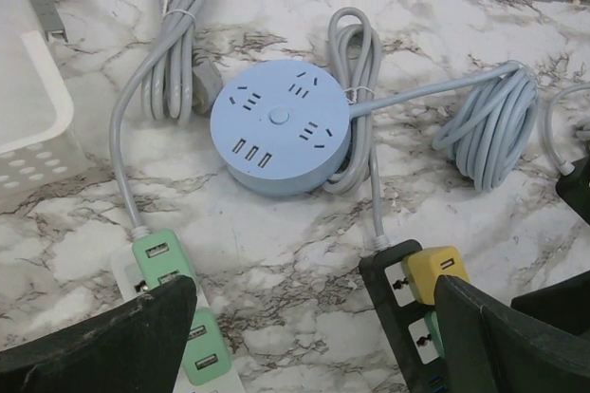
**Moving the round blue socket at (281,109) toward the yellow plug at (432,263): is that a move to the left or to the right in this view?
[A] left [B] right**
[B]

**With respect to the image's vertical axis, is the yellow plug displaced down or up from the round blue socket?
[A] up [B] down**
[B]

